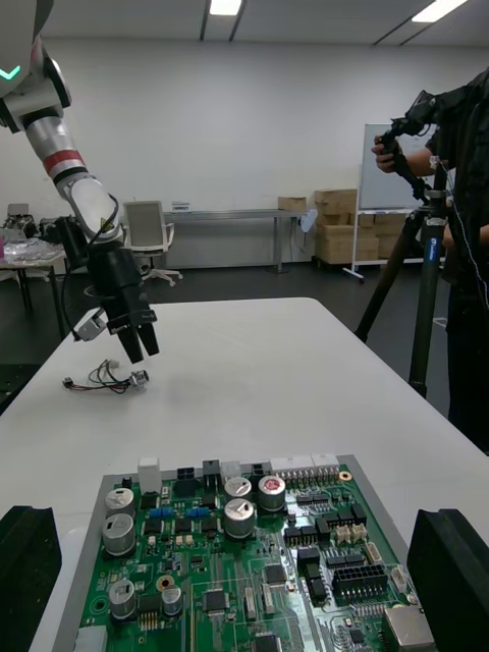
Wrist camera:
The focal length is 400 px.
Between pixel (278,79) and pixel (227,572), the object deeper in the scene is pixel (278,79).
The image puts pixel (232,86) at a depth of 4.45 metres.
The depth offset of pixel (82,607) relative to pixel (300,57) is -4.26 metres.
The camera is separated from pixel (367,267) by 4.90 metres.
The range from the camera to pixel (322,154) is 4.78 metres.
